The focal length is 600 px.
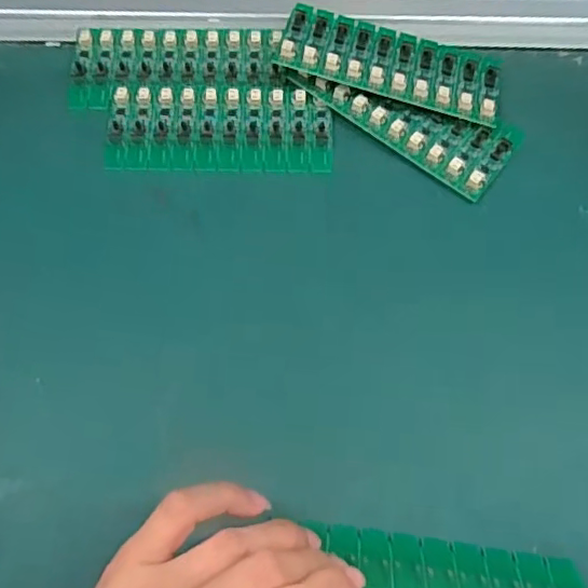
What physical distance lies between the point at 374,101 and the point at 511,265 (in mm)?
129

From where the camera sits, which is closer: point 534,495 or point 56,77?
point 534,495

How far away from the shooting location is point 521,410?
1.000ft

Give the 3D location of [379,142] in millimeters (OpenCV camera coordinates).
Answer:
(51, -91, 360)

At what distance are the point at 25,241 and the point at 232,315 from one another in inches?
4.97

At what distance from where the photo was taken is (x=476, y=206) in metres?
0.346

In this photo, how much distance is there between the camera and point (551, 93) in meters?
0.379

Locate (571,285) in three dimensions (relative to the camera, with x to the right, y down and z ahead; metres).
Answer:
(0.151, -0.005, 0.329)

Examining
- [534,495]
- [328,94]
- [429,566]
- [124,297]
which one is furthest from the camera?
[328,94]

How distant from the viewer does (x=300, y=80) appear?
37.8 cm

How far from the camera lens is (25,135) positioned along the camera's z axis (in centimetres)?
37.2

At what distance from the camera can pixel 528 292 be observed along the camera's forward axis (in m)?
0.326

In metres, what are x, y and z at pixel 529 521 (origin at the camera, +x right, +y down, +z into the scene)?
(0.110, 0.106, 0.283)

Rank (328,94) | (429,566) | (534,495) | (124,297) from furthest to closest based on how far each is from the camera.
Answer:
(328,94), (124,297), (534,495), (429,566)

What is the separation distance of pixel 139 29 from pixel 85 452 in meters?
0.269

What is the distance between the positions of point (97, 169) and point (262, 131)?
10.3cm

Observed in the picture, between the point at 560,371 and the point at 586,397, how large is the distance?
0.017 meters

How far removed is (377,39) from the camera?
38.2 centimetres

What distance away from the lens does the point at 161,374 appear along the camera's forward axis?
0.315 m

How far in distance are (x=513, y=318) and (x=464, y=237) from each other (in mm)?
52

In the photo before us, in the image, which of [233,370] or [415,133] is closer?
[233,370]

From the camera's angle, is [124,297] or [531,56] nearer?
[124,297]

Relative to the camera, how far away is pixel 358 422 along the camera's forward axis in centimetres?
30.5
